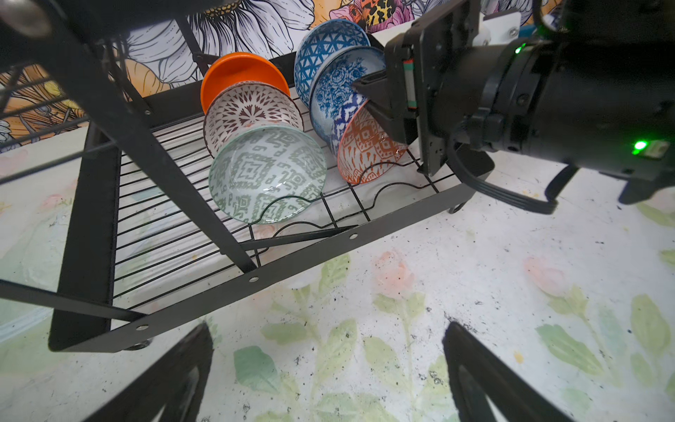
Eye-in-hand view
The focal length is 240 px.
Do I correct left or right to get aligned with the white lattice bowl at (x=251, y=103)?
Left
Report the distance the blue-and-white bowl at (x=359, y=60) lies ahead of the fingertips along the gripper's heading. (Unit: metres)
Approximately 0.250 metres
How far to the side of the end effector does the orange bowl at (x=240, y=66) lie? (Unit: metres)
Left: 0.107 metres
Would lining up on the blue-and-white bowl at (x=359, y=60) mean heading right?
Yes
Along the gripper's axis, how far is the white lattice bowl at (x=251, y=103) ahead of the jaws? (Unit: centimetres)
Approximately 22.3 centimetres
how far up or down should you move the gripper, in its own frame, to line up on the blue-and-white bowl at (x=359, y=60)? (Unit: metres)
Up: 0.103 metres
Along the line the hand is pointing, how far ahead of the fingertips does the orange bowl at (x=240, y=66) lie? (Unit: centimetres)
Approximately 27.8 centimetres
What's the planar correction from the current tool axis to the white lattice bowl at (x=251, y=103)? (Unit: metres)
Left: 0.082 metres / up: 0.063 metres
